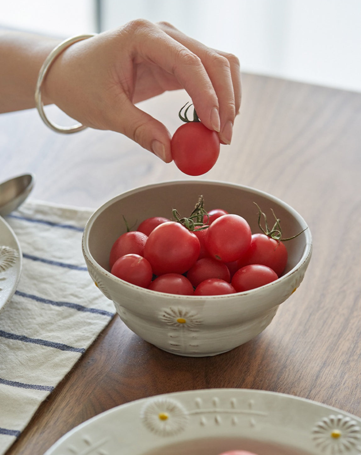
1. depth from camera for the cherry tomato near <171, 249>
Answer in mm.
438 millimetres.
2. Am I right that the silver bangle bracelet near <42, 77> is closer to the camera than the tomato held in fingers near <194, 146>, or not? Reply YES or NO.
NO.
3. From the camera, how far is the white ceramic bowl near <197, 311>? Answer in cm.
40.7 centimetres.
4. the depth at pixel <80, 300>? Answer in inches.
19.8 inches.
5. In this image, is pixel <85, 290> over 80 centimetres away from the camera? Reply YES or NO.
NO.
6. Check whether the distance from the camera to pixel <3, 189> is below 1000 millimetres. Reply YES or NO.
YES.
